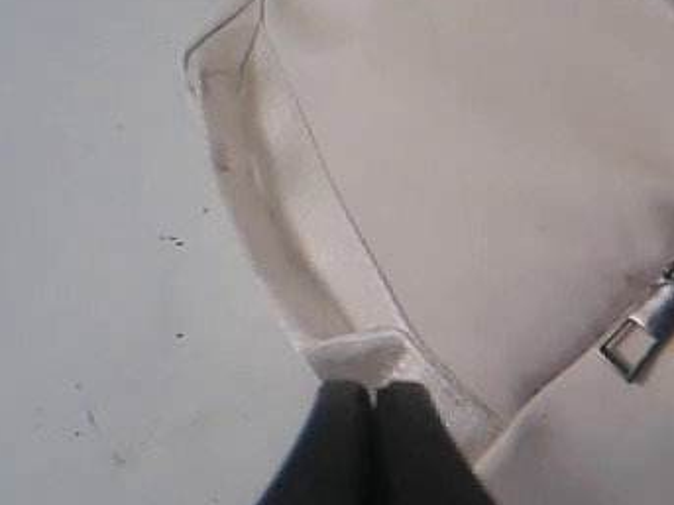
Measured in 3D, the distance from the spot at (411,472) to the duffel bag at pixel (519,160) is 0.151 m.
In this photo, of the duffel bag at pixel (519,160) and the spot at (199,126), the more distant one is the spot at (199,126).
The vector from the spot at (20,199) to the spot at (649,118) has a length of 0.221 m.
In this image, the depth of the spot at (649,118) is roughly 0.205 m.
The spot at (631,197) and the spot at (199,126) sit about 0.192 m from each other.
